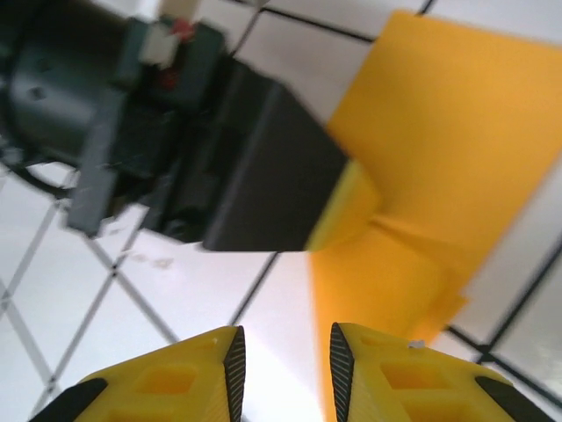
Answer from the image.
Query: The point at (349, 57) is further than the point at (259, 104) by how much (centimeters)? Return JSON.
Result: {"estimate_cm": 8}
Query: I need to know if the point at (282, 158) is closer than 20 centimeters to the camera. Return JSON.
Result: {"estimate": true}
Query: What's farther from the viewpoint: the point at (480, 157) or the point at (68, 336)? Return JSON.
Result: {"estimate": "point at (68, 336)"}
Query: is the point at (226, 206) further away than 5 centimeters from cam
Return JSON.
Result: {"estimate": true}
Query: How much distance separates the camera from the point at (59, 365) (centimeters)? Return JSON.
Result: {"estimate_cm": 25}
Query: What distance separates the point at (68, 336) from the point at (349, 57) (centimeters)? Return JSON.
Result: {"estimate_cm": 27}
